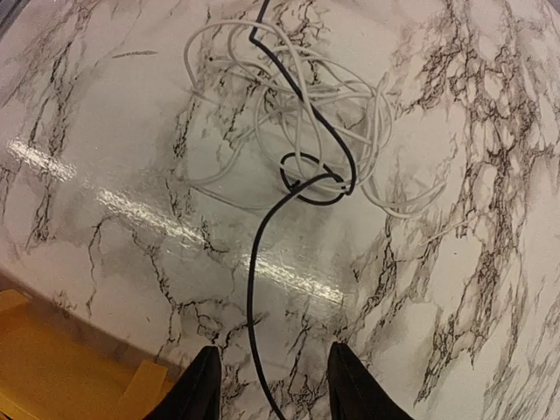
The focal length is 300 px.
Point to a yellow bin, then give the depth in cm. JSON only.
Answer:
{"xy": [61, 367], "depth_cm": 10.4}

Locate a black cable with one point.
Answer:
[252, 289]

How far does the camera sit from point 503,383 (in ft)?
0.592

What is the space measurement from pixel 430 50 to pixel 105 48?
0.225 meters

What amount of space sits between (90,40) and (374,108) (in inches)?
7.27

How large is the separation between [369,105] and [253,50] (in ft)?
0.254

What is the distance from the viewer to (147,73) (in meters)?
0.151

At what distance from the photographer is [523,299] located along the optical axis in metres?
0.187

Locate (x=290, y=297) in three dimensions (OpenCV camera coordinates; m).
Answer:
(0.010, 0.048, 0.156)

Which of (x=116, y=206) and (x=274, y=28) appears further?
(x=274, y=28)

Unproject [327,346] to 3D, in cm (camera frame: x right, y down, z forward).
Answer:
(3.1, 7.9, 15.8)

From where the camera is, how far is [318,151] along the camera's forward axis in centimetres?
16.4

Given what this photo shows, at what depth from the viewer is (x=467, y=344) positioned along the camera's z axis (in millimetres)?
174

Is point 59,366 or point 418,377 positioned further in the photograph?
point 418,377

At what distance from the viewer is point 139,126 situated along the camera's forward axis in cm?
14.9

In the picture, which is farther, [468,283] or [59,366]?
[468,283]

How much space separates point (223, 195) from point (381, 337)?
124 mm

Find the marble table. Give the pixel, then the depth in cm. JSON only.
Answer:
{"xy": [455, 262], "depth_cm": 17.5}

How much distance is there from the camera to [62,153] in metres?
0.140

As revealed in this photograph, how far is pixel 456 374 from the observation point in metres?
0.171
